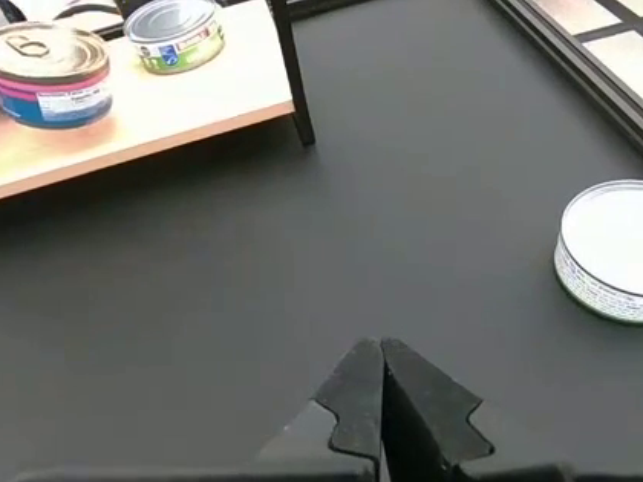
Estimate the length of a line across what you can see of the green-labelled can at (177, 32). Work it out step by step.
True size ~ 7.6 cm
Endpoints: (136, 47), (218, 19)
Apparent size = sqrt((218 - 136)**2 + (47 - 19)**2) = 87 px
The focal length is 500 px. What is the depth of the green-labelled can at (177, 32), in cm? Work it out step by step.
Distance = focal length * true size / apparent size = 500 * 7.6 / 87 = 43.7 cm
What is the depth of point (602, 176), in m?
0.35
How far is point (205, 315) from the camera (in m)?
0.34
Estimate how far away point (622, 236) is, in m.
0.28
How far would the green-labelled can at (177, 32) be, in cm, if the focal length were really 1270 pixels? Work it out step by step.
Distance = focal length * true size / apparent size = 1270 * 7.6 / 87 = 110.9 cm
